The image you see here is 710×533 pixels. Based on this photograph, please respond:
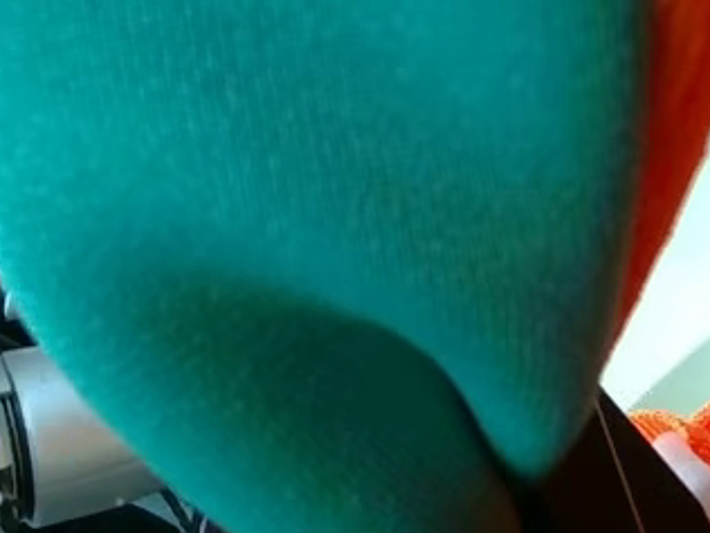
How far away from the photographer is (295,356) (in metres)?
0.06

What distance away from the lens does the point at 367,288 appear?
0.179 ft

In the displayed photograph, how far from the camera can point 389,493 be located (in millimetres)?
57

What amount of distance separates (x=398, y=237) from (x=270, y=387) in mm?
13

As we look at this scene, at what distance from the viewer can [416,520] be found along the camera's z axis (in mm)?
57

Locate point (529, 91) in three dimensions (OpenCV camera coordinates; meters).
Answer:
(0.010, -0.010, 0.052)

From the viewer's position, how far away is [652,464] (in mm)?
70

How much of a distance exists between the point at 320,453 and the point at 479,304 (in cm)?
1.4

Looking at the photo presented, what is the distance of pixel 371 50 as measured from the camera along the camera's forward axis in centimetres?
5.1

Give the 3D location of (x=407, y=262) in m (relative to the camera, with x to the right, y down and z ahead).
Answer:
(0.003, 0.000, 0.054)

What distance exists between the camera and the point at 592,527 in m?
0.06

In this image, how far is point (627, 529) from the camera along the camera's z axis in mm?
64

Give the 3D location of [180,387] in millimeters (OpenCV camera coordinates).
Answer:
(-11, 8, 57)

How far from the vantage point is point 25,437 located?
274 millimetres
